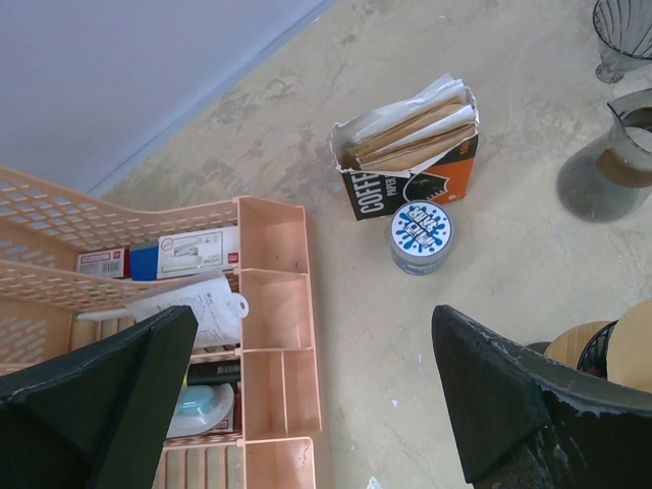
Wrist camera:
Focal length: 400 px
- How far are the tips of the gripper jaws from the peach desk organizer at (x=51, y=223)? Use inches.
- About 16.7 in.
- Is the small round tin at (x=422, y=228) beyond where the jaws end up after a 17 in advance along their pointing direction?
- Nope.
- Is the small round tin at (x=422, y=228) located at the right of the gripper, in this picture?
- Yep.
